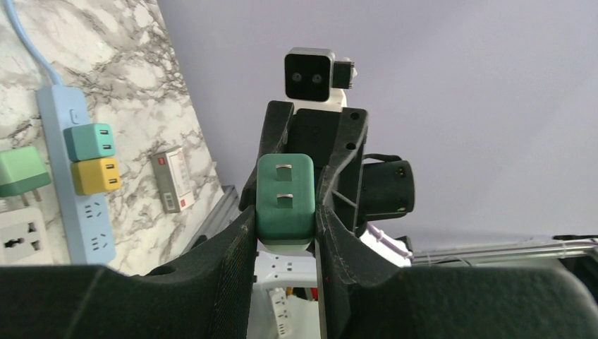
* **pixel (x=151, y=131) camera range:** 56 centimetres
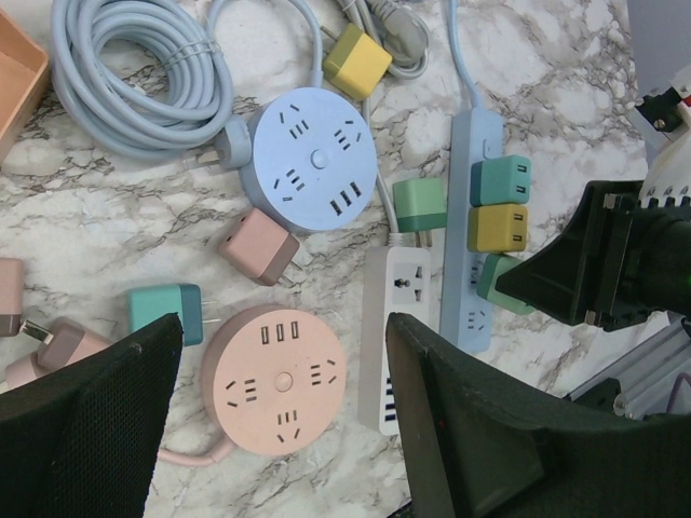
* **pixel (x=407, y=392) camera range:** 12 centimetres
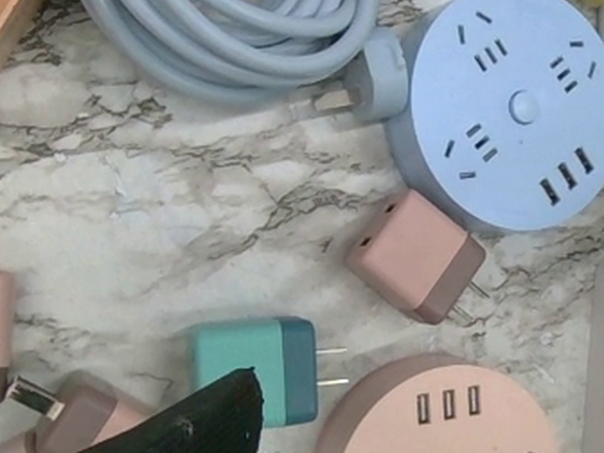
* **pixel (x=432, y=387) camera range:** 32 centimetres
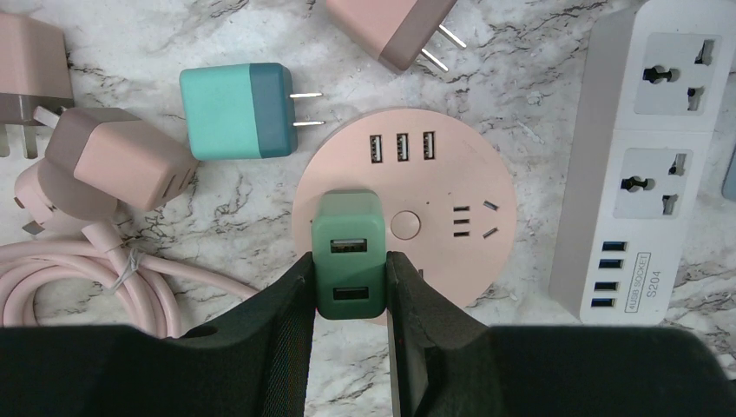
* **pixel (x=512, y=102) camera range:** 20 centimetres
